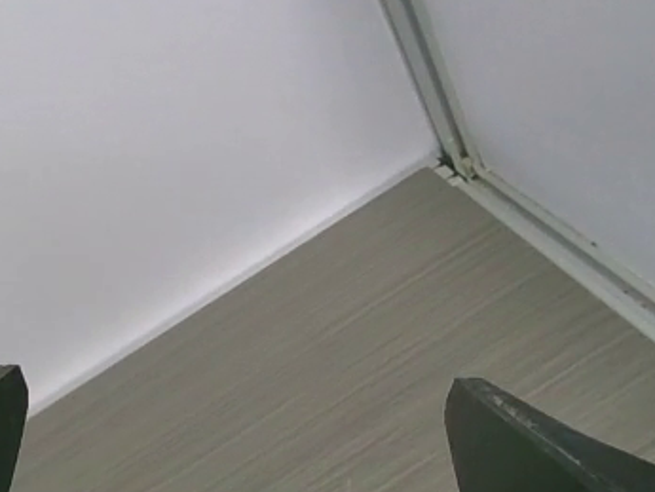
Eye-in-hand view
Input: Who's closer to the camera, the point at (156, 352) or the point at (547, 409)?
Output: The closer one is the point at (547, 409).
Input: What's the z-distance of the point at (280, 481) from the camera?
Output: Roughly 56 centimeters.
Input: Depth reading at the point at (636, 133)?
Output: About 48 centimeters.
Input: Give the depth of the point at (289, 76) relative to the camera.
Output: About 74 centimeters from the camera.
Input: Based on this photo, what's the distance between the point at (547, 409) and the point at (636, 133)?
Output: It's about 19 centimeters.
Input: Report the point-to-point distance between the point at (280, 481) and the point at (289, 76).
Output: The distance is about 39 centimeters.
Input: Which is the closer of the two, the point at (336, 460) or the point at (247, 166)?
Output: The point at (336, 460) is closer to the camera.
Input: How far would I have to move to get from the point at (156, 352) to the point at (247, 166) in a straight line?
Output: About 21 centimeters apart.
